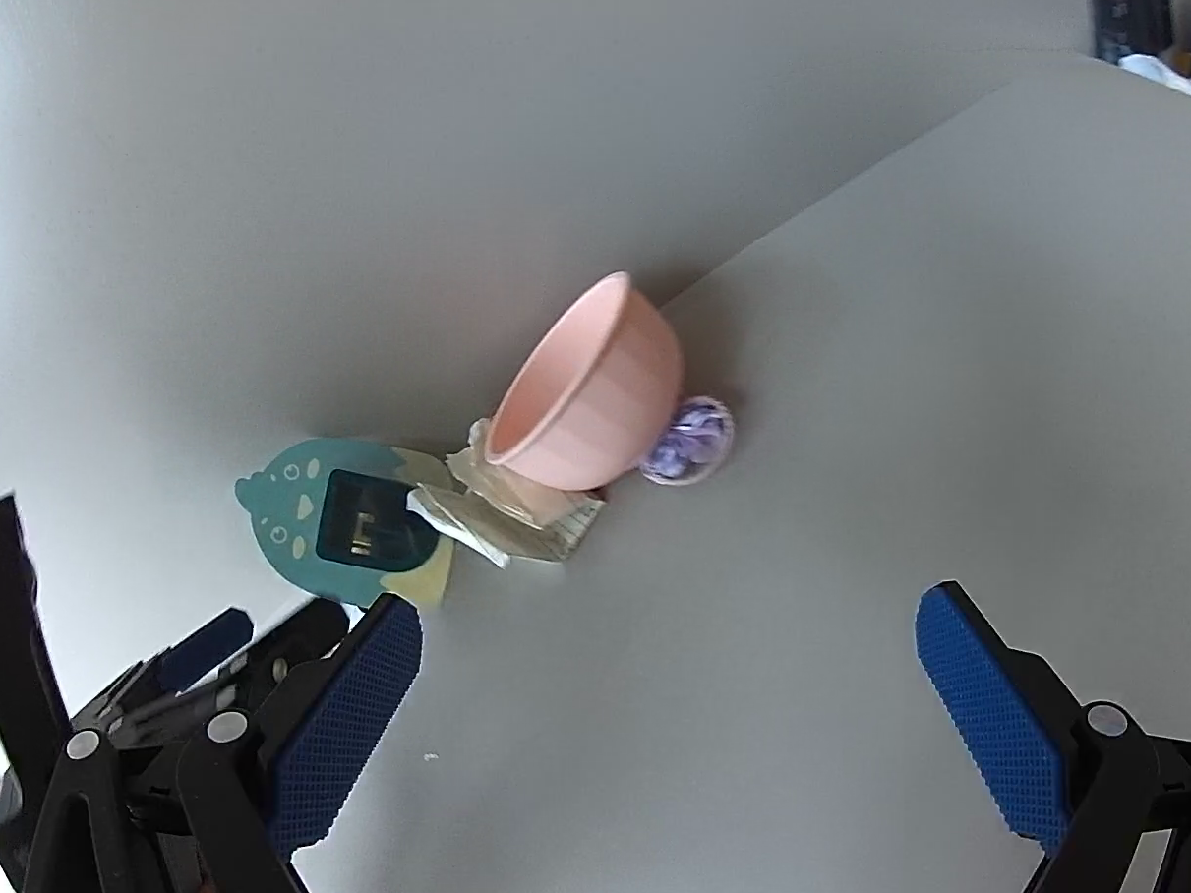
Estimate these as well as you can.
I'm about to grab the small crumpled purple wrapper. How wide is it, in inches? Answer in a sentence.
For the small crumpled purple wrapper, the width is 1.0 inches.
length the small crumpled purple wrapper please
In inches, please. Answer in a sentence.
In the real world, the longest dimension of the small crumpled purple wrapper is about 1.5 inches.
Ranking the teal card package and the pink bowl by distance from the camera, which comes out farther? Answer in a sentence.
Of the teal card package and the pink bowl, the one sitting further away is the teal card package.
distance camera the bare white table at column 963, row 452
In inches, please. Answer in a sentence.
The z-distance from the camera to the bare white table is 7.8 inches.
